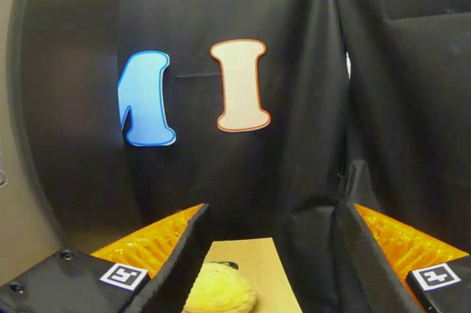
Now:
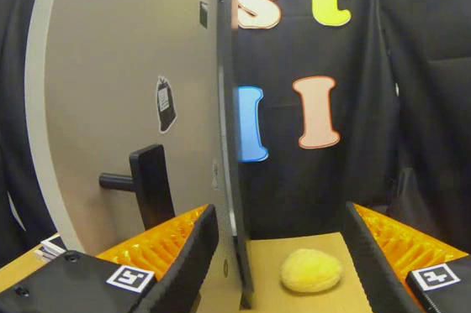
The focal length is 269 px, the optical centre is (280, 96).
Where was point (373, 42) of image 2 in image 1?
[321, 1]
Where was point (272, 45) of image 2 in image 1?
[188, 3]
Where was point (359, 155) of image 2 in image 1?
[298, 142]
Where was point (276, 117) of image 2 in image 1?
[188, 90]
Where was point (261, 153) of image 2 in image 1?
[167, 136]
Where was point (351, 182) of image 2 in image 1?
[288, 176]
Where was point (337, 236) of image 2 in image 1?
[268, 243]
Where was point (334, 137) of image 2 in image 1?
[263, 117]
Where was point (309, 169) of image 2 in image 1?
[231, 159]
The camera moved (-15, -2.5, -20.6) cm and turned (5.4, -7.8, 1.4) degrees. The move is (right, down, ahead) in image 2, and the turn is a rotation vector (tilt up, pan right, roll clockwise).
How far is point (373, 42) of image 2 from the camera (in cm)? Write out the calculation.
Same point in image 1: (321, 1)
Lens distortion: too large to triangulate
Depth by eye: about 100.1 cm
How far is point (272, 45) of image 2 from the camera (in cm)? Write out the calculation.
Same point in image 1: (188, 3)
Lens distortion: too large to triangulate
Depth by eye: about 100.6 cm
